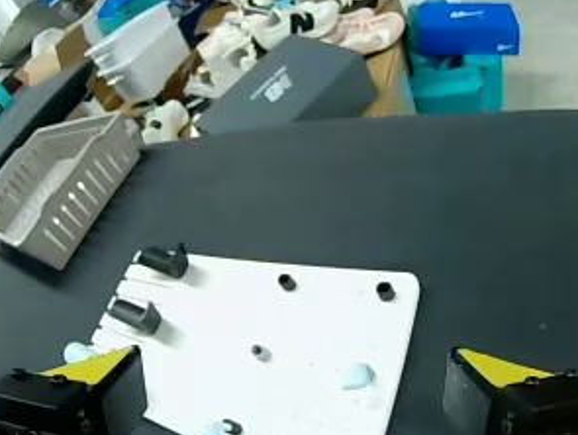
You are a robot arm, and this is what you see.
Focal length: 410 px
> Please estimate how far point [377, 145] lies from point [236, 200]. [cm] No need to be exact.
Just about 16 centimetres.
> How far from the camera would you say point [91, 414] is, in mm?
73 millimetres from the camera.
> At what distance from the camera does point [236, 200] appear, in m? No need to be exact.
Roughly 0.43 metres from the viewpoint.
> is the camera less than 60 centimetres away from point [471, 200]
Yes.
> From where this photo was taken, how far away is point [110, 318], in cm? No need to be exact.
It's about 39 centimetres away.
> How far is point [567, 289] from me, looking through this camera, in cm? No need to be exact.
23 centimetres from the camera.
